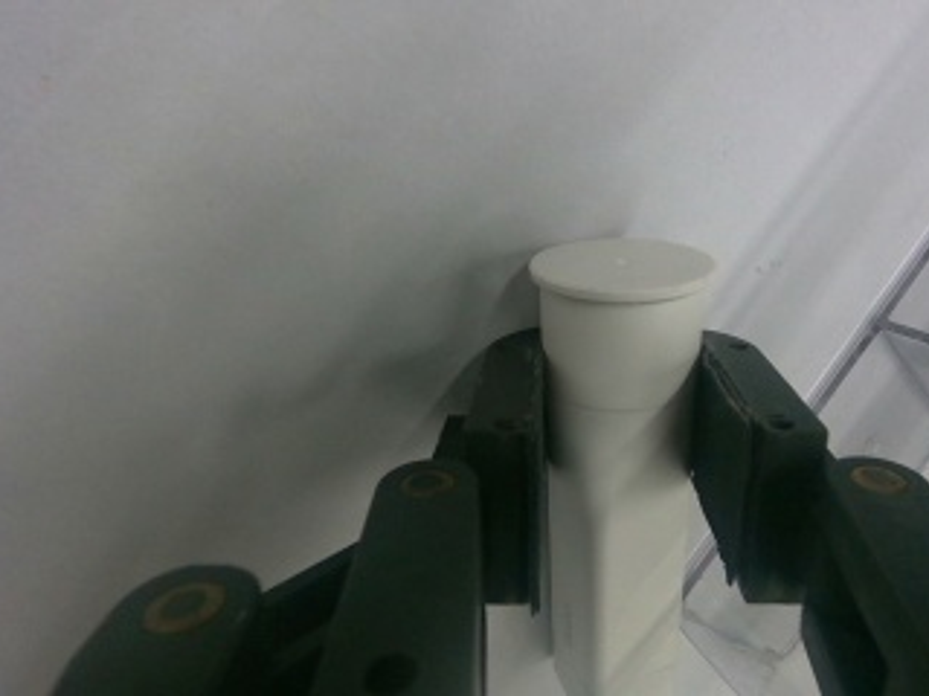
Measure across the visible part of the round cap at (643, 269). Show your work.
Actual span ≈ 2.3 cm
Edge pixels: (532, 269), (712, 269)
Apparent span = 712 - 532 = 180 px
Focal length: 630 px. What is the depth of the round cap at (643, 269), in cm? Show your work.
Distance = focal length * actual span / apparent span = 630 * 2.3 / 180 = 8.1 cm
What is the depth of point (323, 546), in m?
0.104
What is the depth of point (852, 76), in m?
0.125
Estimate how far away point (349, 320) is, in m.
0.095
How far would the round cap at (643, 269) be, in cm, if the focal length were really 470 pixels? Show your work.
Distance = focal length * actual span / apparent span = 470 * 2.3 / 180 = 6.0 cm
